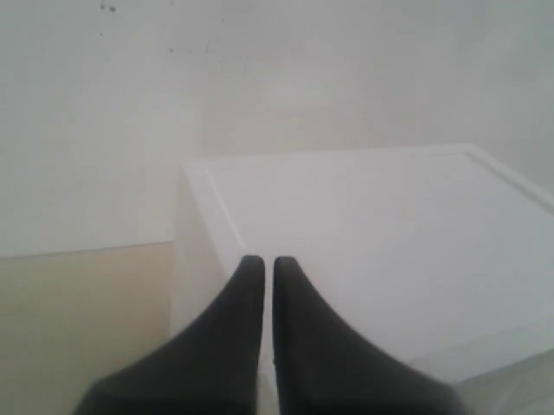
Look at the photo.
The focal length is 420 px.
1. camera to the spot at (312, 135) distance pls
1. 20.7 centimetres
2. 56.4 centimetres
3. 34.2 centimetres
2.
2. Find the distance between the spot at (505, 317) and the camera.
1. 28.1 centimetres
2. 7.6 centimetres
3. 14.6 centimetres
1.
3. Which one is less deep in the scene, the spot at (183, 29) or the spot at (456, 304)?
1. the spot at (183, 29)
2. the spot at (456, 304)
2.
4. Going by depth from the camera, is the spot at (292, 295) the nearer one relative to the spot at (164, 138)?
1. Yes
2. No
1.
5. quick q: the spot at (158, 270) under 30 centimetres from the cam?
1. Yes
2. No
2.
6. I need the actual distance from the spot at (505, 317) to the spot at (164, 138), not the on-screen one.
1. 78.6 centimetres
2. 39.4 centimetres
2.
